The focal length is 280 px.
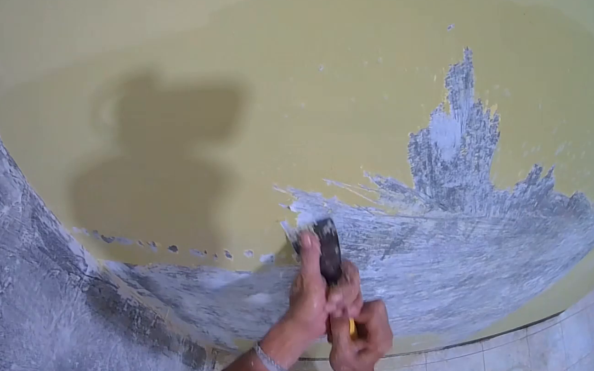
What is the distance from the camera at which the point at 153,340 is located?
0.731 metres

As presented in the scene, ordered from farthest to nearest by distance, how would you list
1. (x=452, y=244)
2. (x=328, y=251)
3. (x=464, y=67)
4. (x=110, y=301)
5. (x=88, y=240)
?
(x=110, y=301), (x=88, y=240), (x=452, y=244), (x=328, y=251), (x=464, y=67)

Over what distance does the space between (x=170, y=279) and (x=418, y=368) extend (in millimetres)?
1484

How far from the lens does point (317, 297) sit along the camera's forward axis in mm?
316

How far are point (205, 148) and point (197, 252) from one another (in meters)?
0.222

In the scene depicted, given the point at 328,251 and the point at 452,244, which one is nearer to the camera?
the point at 328,251

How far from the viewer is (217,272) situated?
0.469 meters

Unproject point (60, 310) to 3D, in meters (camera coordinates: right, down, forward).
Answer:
(-0.464, 0.263, 0.374)

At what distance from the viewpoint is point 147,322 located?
2.329ft

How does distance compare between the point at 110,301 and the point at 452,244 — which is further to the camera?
the point at 110,301

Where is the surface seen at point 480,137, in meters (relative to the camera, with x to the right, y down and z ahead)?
(0.181, -0.044, 0.232)

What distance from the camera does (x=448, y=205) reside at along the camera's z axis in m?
0.309

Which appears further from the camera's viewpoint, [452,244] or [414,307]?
[414,307]

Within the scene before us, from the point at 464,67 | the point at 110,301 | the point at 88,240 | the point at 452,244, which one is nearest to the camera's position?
the point at 464,67

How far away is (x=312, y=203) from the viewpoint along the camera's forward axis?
1.015 ft

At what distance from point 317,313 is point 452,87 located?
0.282 metres

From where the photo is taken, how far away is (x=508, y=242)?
389 millimetres

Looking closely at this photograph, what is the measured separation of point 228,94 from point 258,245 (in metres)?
0.233

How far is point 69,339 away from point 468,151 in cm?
75.1

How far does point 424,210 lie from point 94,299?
0.682 m

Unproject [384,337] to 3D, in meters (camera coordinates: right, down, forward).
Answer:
(0.110, 0.188, 0.302)

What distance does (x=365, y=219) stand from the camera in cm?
33.1

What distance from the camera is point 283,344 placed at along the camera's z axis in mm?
324
